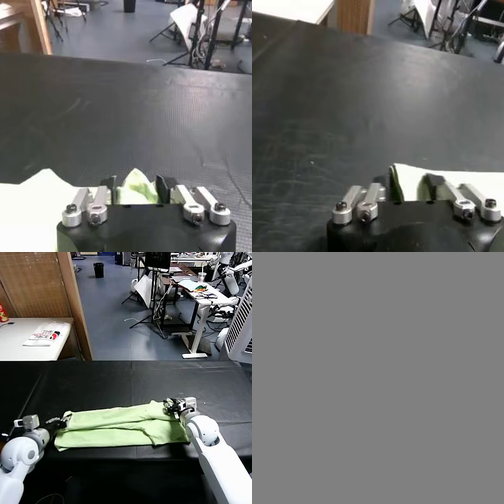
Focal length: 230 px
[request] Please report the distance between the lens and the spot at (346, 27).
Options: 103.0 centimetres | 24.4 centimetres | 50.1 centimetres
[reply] 103.0 centimetres
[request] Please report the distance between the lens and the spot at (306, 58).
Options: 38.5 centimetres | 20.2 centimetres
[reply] 38.5 centimetres
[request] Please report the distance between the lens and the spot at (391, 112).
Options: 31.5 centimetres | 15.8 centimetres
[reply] 31.5 centimetres
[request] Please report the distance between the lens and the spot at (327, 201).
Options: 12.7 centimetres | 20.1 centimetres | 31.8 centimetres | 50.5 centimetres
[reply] 20.1 centimetres
